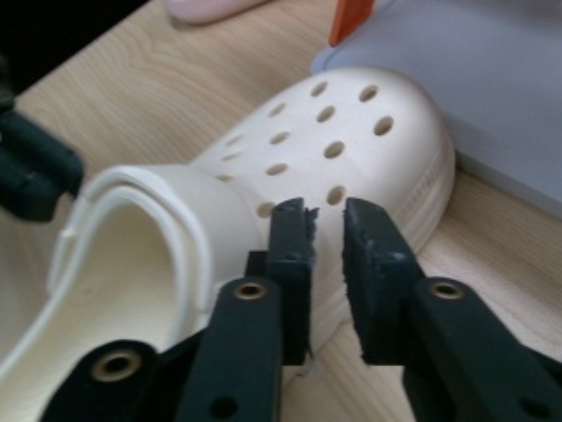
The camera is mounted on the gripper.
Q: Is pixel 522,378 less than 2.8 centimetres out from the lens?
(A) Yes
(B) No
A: (B) No
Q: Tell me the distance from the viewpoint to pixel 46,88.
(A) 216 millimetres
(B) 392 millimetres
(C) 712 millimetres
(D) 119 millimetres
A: (B) 392 millimetres
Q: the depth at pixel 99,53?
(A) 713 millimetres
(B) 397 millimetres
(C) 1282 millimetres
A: (B) 397 millimetres
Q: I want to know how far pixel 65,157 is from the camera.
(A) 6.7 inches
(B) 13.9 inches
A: (A) 6.7 inches
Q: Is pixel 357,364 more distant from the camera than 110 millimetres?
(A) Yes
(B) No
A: (A) Yes
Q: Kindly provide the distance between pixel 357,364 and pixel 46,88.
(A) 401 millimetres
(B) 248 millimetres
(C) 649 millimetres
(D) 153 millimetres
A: (A) 401 millimetres
